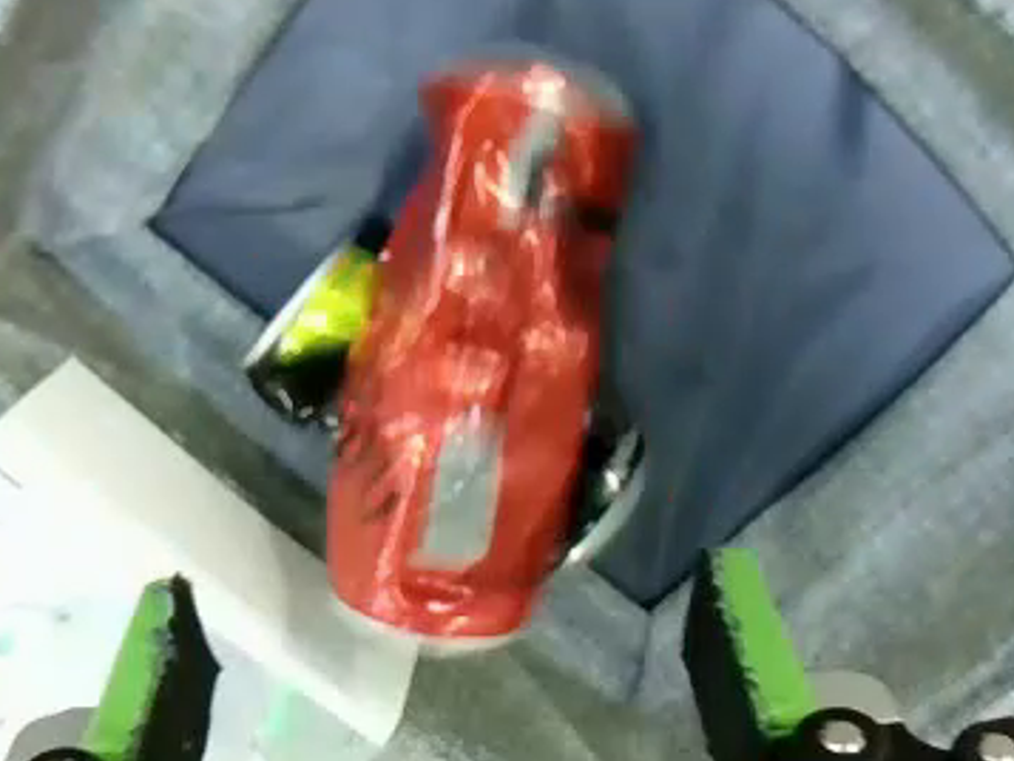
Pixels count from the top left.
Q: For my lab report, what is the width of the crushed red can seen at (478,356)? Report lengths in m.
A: roughly 0.052 meters
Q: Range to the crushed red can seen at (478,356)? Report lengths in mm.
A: I'd estimate 211 millimeters.
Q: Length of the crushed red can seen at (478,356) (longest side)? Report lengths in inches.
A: 4.9 inches end to end.
